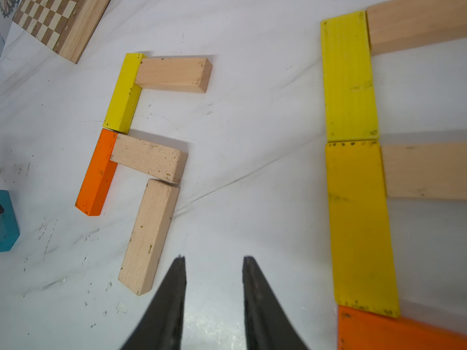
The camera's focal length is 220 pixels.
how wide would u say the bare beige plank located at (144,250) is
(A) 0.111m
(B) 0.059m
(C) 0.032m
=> (C)
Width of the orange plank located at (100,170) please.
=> 0.031m.
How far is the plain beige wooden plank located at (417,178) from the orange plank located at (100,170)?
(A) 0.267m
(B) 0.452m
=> (A)
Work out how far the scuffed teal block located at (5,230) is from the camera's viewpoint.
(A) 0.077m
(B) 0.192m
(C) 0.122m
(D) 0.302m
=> (D)
